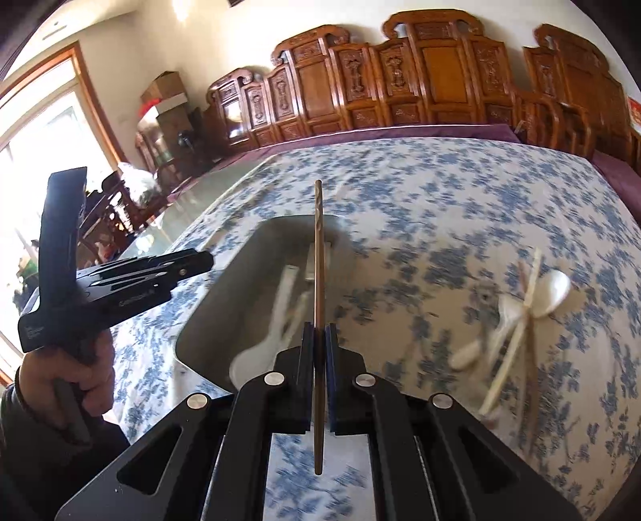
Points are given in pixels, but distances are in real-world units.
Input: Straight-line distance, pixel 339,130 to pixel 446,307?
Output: Around 129.6 cm.
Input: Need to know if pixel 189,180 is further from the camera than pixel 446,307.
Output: yes
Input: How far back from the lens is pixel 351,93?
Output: Its depth is about 105.8 cm.
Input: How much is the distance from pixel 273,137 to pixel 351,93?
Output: About 61.3 cm.
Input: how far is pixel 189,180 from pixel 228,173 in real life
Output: Straight line: 95.9 cm.
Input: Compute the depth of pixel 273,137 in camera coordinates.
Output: About 144.0 cm from the camera.
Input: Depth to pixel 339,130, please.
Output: Looks like 121.4 cm.
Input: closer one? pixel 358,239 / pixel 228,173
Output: Pixel 358,239, by the look of it.
